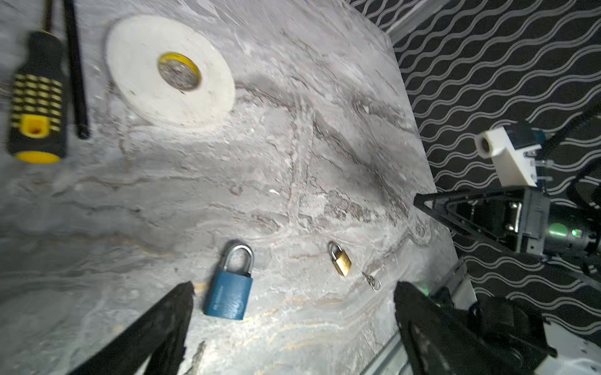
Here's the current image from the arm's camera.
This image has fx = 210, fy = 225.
### If this photo were mirrored horizontally, on which side of the gripper would the white tape roll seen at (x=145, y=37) appear, left or right?
Right.

### In a Cartesian frame with y pointing up over the image, would subtracting the y of the white tape roll from the y of the brass padlock seen at (x=341, y=261) give a negative or positive number?
Negative.

### To keep a tool well away from the brass padlock seen at (x=341, y=261), on which side of the white tape roll should it wait, right or left in the image?
Left.

### Pulling a string tight with the blue padlock seen at (x=230, y=291) as the anchor and the brass padlock seen at (x=341, y=261) as the far end, which way does it stretch in the image, left or right?
Right.

### If the blue padlock seen at (x=230, y=291) were slid left in the camera's view with the gripper held still, would the two get closer?
No.

